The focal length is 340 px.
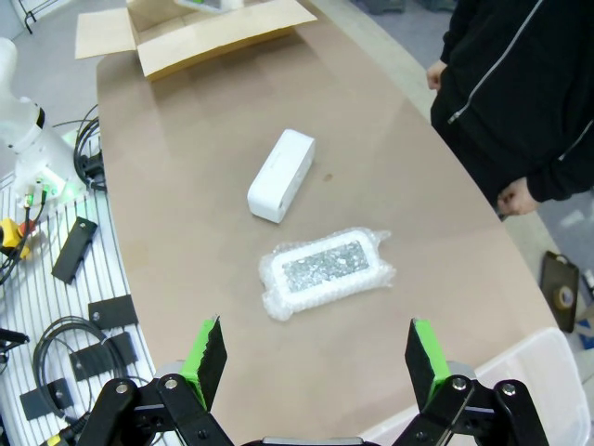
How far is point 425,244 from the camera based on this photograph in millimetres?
496

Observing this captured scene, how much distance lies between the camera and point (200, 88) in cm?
62.9

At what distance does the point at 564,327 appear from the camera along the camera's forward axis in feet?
4.147

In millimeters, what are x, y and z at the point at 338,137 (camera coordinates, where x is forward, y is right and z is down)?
(575, 72, -161)

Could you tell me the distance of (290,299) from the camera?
409mm

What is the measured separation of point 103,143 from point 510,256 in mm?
777

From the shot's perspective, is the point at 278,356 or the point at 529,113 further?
the point at 529,113

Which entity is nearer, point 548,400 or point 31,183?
point 548,400

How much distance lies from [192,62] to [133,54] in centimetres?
20.2

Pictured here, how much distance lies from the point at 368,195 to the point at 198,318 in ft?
1.051

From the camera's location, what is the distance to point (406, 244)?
496mm

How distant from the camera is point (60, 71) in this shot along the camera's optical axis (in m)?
1.970

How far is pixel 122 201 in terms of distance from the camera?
1.725 ft

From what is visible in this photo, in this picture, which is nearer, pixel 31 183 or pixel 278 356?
pixel 278 356

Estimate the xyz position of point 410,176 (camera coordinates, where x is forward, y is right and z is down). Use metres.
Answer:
(0.545, 0.192, -0.091)

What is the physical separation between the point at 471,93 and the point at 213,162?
1.697ft

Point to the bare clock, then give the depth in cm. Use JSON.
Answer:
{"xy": [281, 174], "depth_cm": 46.1}

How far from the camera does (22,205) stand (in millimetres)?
652
